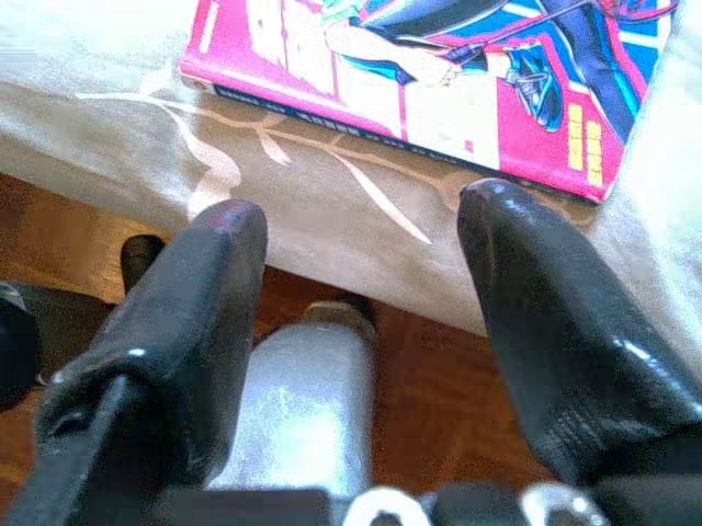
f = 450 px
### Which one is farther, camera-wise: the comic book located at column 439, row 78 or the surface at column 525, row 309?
the comic book located at column 439, row 78

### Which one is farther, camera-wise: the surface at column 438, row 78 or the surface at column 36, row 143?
the surface at column 36, row 143

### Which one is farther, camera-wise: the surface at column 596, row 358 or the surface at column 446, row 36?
the surface at column 446, row 36

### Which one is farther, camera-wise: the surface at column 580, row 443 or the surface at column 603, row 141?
the surface at column 603, row 141

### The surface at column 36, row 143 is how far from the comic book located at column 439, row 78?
220 millimetres

